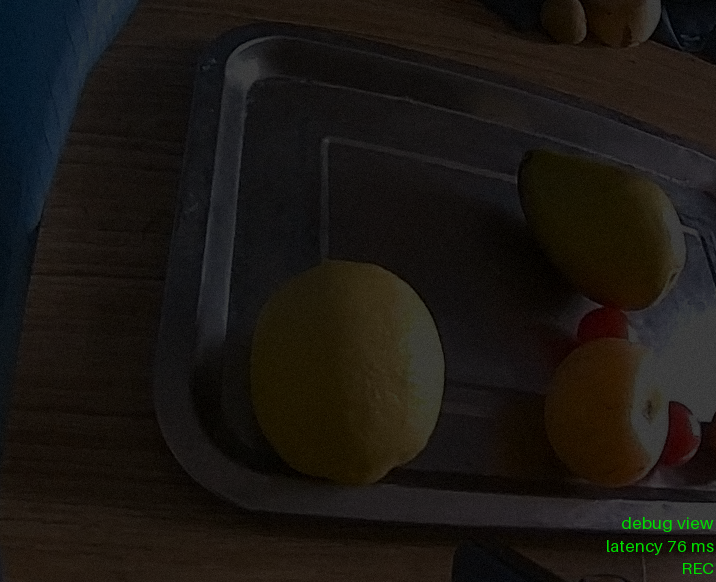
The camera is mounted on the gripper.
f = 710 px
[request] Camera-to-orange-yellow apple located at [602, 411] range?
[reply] 205 millimeters.
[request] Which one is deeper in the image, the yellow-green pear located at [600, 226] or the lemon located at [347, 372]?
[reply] The yellow-green pear.
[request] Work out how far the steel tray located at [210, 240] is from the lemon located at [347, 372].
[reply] 80 millimeters.
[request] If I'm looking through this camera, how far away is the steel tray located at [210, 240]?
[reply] 223 millimeters.
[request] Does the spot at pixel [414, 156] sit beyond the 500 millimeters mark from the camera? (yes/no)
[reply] No.
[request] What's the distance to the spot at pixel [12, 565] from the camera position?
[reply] 161 millimeters.
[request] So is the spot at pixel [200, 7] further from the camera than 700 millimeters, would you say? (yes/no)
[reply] No.
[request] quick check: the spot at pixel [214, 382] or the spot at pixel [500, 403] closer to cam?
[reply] The spot at pixel [214, 382].
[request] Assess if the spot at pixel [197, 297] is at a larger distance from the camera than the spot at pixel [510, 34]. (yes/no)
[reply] No.
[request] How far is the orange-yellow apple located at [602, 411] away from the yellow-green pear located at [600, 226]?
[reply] 70 millimeters.
